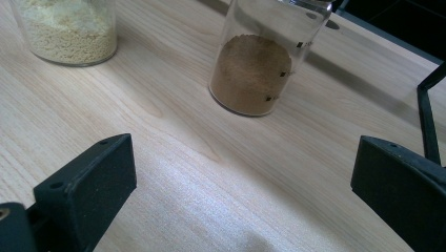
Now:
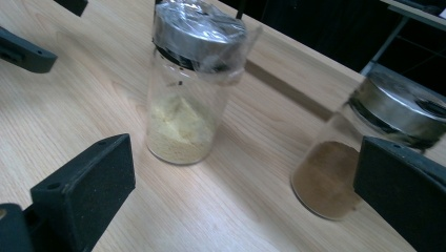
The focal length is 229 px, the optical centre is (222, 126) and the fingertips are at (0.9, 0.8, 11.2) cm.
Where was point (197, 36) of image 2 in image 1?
out of view
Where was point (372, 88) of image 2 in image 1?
out of view
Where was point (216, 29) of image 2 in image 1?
out of view
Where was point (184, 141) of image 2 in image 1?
[61, 27]
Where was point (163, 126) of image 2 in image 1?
[31, 9]
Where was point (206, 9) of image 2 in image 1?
out of view
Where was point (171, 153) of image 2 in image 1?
[53, 48]
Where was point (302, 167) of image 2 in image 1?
[216, 67]
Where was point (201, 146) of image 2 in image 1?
[89, 38]
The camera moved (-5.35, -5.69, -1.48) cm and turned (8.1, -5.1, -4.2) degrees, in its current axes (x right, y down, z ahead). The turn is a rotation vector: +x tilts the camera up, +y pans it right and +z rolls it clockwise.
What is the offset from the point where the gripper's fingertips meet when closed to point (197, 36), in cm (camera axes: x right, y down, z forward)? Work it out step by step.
Match in image 1: out of view, so can't triangulate
Depth ≈ 11.8 cm
Right of the camera = (x - centre x) × depth / focal length = (197 - 222) × 11.8 / 229 = -1.3 cm
Down from the camera = (y - centre y) × depth / focal length = (36 - 126) × 11.8 / 229 = -4.6 cm
Offset = (right, down, depth) - fingertips = (-1.3, -4.6, 11.8) - (0.9, 0.8, 11.2) = (-2.2, -5.4, 0.6) cm
If I closed now, would that point be between the fingertips? no
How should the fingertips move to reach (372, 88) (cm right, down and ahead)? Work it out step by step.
Match in image 1: out of view, so can't triangulate
Depth ≈ 13.4 cm
Right of the camera = (x - centre x) × depth / focal length = (372 - 222) × 13.4 / 229 = 8.8 cm
Down from the camera = (y - centre y) × depth / focal length = (88 - 126) × 13.4 / 229 = -2.2 cm
Offset = (right, down, depth) - fingertips = (8.8, -2.2, 13.4) - (0.9, 0.8, 11.2) = (7.9, -3.0, 2.2) cm
If I closed now, would that point be between the fingertips? no
